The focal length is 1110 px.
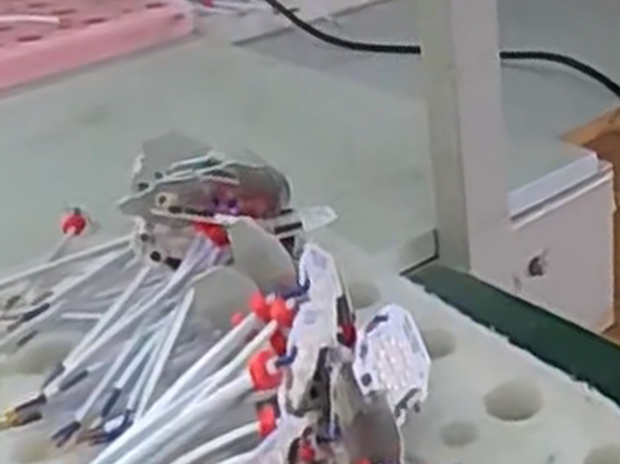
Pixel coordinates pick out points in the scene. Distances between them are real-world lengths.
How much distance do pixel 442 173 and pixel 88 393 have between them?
10.02 inches

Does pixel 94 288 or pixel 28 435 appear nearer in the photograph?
pixel 28 435

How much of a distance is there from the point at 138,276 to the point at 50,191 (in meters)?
0.53

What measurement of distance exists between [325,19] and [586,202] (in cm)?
59.3

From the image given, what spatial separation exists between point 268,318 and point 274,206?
110 millimetres

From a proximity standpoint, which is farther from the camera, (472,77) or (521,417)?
(472,77)

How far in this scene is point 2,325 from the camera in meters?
0.59

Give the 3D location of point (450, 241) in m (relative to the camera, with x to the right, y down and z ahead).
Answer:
(0.088, 0.006, 0.697)

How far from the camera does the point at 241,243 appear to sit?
481 mm

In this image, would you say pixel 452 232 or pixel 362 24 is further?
pixel 362 24

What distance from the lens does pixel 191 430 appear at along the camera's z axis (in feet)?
1.52

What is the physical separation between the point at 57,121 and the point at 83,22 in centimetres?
17.0

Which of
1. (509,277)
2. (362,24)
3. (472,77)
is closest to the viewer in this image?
(472,77)

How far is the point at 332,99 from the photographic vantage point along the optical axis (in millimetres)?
1044

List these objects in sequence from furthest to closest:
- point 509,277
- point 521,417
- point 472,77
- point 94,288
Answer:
point 509,277 → point 472,77 → point 94,288 → point 521,417

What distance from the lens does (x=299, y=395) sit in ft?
1.43

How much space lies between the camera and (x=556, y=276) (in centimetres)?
80.5

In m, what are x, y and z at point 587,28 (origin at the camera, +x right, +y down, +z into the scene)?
(0.303, -0.223, 1.179)

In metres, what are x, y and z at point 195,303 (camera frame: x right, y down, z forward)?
(-0.051, 0.032, 0.527)

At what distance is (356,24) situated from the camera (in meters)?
1.33

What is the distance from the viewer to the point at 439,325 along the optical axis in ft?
1.89

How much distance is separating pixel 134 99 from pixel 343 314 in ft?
2.03

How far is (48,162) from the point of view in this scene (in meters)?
1.07
